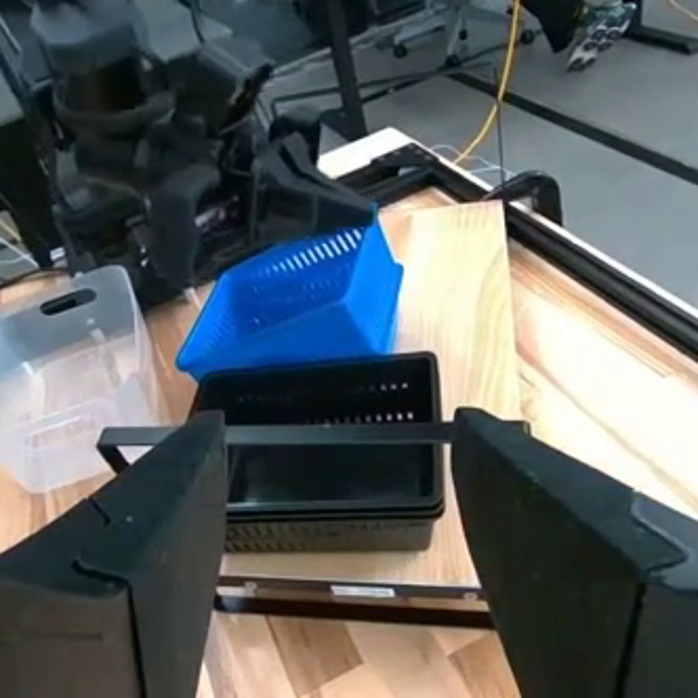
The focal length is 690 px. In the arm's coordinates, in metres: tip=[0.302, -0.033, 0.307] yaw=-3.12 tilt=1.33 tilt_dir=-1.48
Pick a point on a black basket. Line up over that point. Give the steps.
Black basket: pixel (337, 518)
Going straight down, the gripper lands: below the picture
Offset right in the picture ≈ -0.038 m
Offset up in the picture ≈ 0.155 m
Picture right, in the arm's axes = (cos(yaw), sin(yaw)) = (cos(-3.12), sin(-3.12)) = (-1.000, -0.022)
Picture up, in the arm's axes = (-sin(yaw), cos(yaw)) = (0.022, -1.000)
Move = offset right × picture right + offset up × picture up = -0.038 × (-1.000, -0.022) + 0.155 × (0.022, -1.000) = (0.041, -0.154) m
Target = tip + move = (0.302, -0.033) + (0.041, -0.154) = (0.343, -0.187) m
Distance to move = √(0.041² + (-0.154)²) = 0.159 m
Lined up already (within 0.02 m)? 0.159 ≥ 0.02, so no
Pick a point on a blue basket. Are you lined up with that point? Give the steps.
Blue basket: pixel (322, 274)
Going straight down, the gripper lands: below the picture
Offset right in the picture ≈ -0.031 m
Offset up in the picture ≈ 0.346 m
Picture right, in the arm's axes = (cos(yaw), sin(yaw)) = (cos(-3.12), sin(-3.12)) = (-1.000, -0.022)
Picture up, in the arm's axes = (-sin(yaw), cos(yaw)) = (0.022, -1.000)
Move = offset right × picture right + offset up × picture up = -0.031 × (-1.000, -0.022) + 0.346 × (0.022, -1.000) = (0.039, -0.345) m
Target = tip + move = (0.302, -0.033) + (0.039, -0.345) = (0.341, -0.378) m
Distance to move = √(0.039² + (-0.345)²) = 0.347 m
Lined up (within 0.02 m)? 0.347 ≥ 0.02, so no
